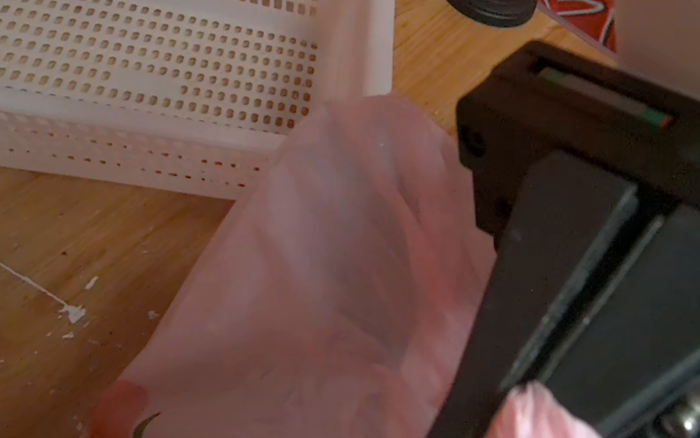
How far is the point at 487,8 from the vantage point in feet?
1.936

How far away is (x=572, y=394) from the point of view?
89 millimetres

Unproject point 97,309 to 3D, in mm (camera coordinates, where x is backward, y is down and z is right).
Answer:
(-364, 53, -152)

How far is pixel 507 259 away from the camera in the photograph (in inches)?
4.17

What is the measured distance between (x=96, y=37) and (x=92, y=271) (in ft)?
0.664

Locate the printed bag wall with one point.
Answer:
[283,336]

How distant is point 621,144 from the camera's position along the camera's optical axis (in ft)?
0.353

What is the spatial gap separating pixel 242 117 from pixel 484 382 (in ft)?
1.305

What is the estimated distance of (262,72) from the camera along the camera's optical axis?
1.628 feet

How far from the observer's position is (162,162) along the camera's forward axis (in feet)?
1.199

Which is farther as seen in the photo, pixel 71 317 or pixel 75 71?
pixel 75 71

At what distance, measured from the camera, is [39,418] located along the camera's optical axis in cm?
32.6

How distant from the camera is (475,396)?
0.308 feet

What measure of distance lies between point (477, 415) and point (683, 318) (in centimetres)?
3.8

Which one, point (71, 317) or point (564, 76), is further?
point (71, 317)

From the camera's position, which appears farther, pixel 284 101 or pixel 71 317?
pixel 284 101

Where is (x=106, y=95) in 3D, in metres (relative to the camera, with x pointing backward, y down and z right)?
(-0.453, -0.085, -0.178)

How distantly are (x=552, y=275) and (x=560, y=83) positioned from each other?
1.86 inches
